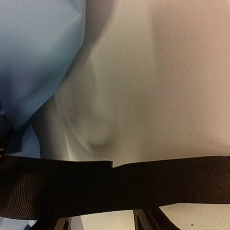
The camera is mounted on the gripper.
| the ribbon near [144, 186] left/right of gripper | right |
